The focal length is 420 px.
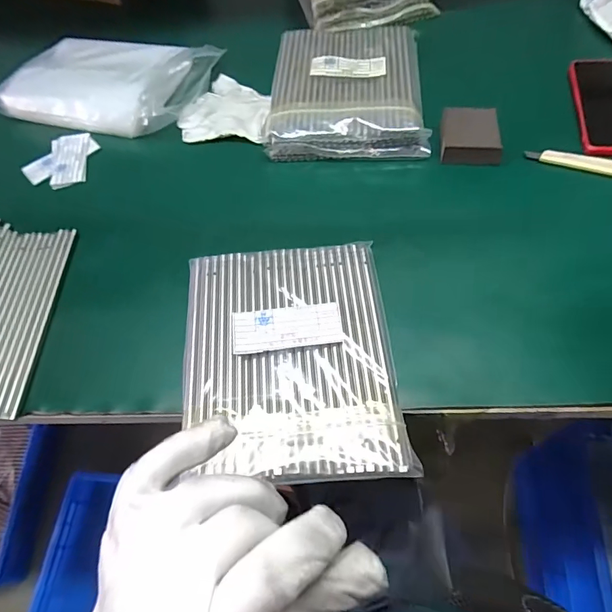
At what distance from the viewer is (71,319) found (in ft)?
1.407

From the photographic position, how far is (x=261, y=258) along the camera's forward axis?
439 mm

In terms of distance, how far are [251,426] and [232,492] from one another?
6.89 inches

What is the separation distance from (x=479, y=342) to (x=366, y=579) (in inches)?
10.52

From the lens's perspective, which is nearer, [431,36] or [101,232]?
[101,232]

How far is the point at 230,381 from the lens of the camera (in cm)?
36.7

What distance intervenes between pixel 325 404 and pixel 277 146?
1.036ft

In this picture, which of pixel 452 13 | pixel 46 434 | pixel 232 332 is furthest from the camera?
pixel 46 434

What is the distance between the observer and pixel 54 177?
0.536 meters

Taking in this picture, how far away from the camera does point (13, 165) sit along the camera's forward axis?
0.540 m

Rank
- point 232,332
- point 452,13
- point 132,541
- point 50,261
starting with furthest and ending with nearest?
point 452,13, point 50,261, point 232,332, point 132,541

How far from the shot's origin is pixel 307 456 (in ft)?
1.093

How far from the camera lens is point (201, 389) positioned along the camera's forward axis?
1.188ft

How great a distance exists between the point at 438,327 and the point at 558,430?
59.6cm

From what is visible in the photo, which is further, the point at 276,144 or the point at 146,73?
the point at 146,73

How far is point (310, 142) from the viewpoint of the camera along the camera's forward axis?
0.503 metres

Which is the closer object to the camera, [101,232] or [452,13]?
[101,232]

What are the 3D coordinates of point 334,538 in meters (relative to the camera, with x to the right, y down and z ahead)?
(0.012, 0.095, 0.170)

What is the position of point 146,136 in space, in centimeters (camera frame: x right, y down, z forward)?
(-21.1, -22.3, 57.1)

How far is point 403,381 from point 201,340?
0.186 m

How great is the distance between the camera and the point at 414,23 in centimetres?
64.9

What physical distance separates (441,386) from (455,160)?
0.267 meters

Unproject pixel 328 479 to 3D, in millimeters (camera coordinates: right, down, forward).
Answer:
(18, 135, 324)
